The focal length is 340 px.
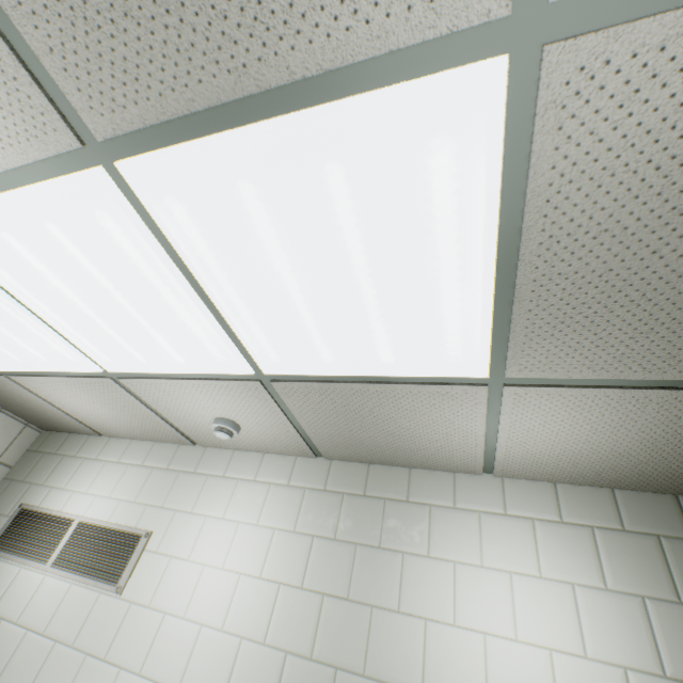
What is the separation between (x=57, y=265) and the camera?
1282 mm

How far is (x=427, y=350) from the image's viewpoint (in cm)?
121

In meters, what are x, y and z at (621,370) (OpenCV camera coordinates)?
(0.89, 0.09, 1.09)

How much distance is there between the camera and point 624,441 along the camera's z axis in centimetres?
138

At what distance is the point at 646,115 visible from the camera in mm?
610

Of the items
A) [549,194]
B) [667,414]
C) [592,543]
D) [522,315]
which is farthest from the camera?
[592,543]

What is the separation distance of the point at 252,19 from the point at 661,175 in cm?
84

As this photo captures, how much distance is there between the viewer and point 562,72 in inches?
23.2

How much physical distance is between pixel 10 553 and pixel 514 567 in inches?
127

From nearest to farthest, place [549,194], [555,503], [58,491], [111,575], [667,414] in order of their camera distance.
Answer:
[549,194]
[667,414]
[555,503]
[111,575]
[58,491]

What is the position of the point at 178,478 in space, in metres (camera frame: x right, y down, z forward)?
(-1.16, 0.97, 2.42)

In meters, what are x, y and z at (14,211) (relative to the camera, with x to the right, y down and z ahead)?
(-1.07, -0.42, 1.12)

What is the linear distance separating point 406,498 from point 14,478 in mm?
3248

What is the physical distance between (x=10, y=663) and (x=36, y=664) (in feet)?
0.63

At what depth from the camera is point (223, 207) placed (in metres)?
0.94

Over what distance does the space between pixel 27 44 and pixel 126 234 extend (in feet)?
1.51

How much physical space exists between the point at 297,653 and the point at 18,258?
2.08 metres

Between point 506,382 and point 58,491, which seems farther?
point 58,491

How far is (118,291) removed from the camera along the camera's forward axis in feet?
4.35

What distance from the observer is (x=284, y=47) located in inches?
25.4

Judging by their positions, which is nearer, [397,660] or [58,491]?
[397,660]

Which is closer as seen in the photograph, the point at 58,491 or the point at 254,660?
the point at 254,660

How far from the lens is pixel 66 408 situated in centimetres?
254
